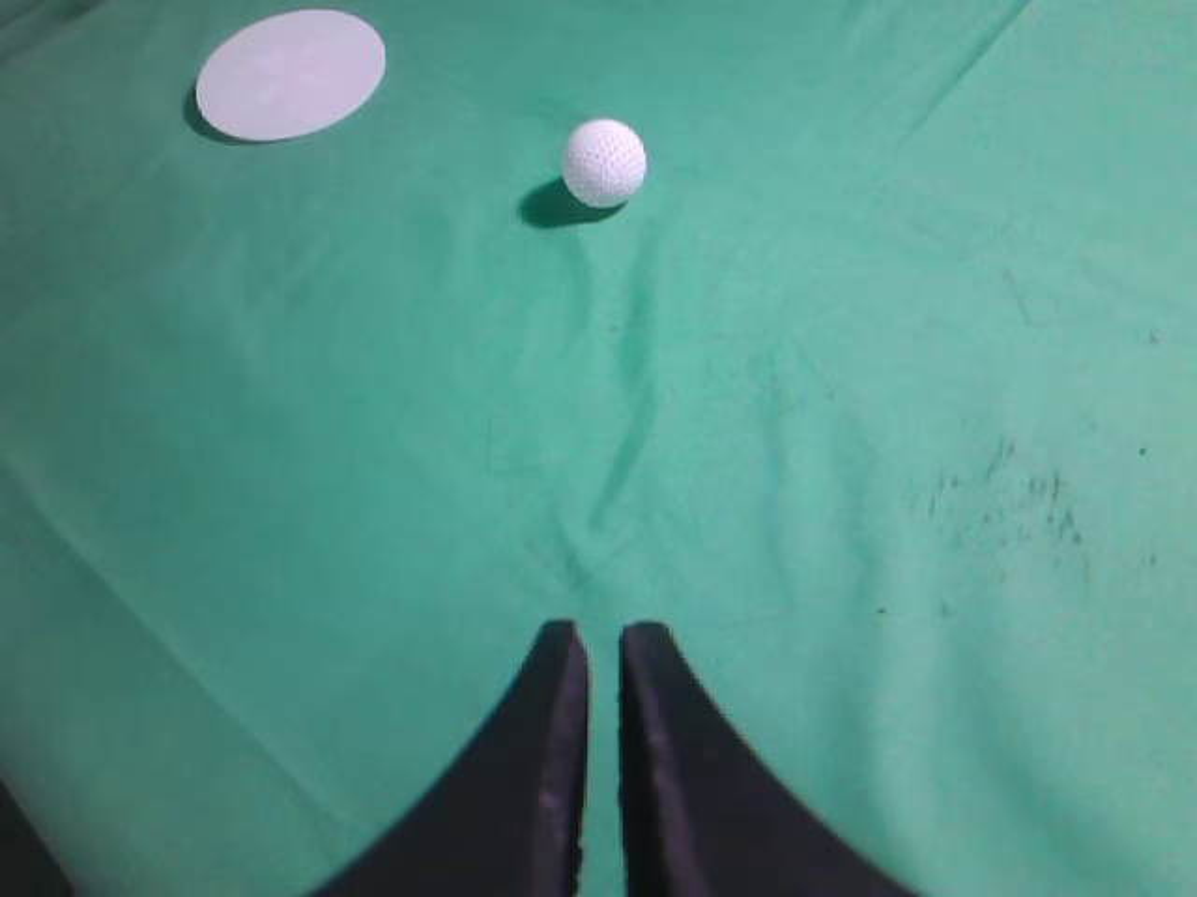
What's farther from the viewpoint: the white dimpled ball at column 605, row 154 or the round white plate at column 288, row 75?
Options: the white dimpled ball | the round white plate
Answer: the round white plate
